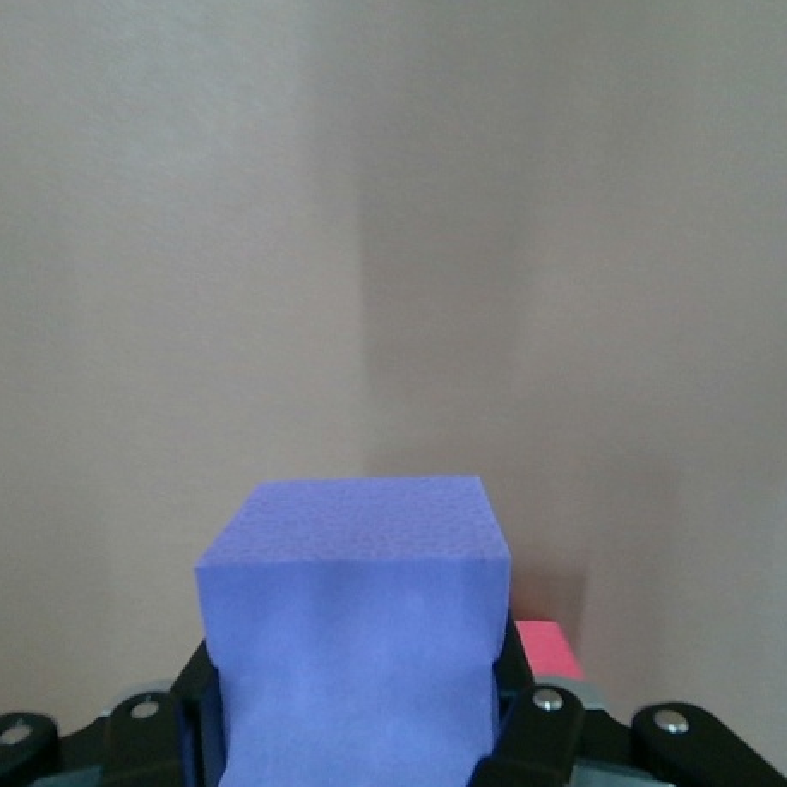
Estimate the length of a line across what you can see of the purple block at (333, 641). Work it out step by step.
Physical span ≈ 5.7 cm
Opposite edges: (208, 641), (501, 641)
Apparent span = 501 − 208 = 293 px
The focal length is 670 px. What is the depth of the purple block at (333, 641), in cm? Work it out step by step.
Distance = focal length × physical span ÷ apparent span = 670 × 5.7 ÷ 293 = 13.0 cm
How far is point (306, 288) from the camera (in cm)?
28.2
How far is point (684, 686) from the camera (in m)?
0.341
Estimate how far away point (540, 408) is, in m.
0.303
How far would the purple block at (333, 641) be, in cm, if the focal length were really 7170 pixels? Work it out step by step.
Distance = focal length × physical span ÷ apparent span = 7170 × 5.7 ÷ 293 = 139.5 cm
